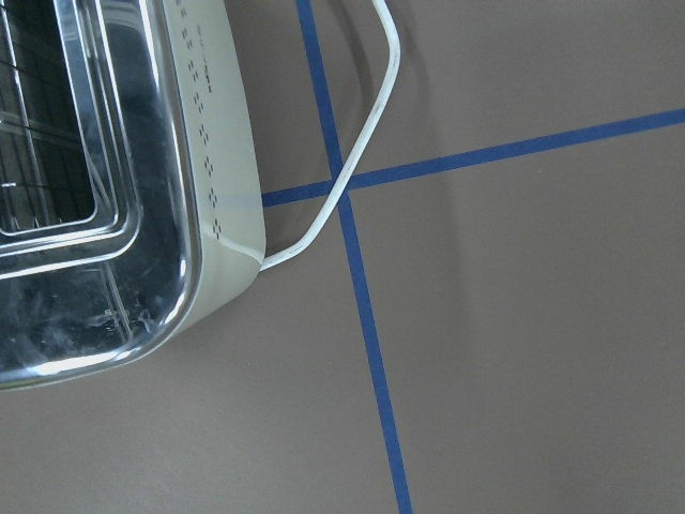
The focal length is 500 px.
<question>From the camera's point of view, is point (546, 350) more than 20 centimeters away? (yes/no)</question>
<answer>yes</answer>
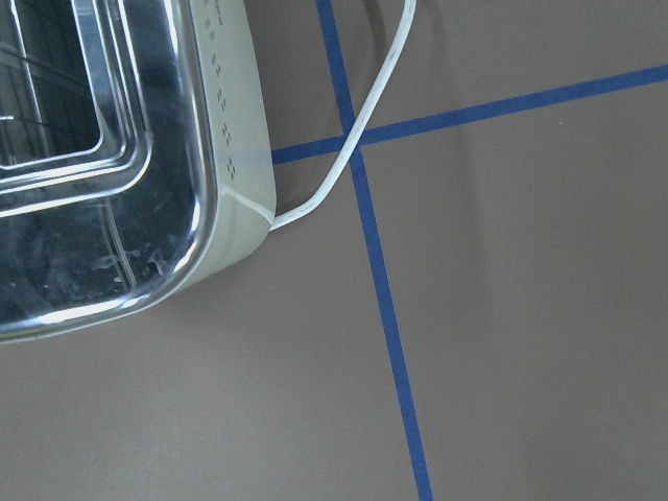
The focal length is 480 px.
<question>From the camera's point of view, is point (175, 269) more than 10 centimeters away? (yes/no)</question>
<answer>yes</answer>
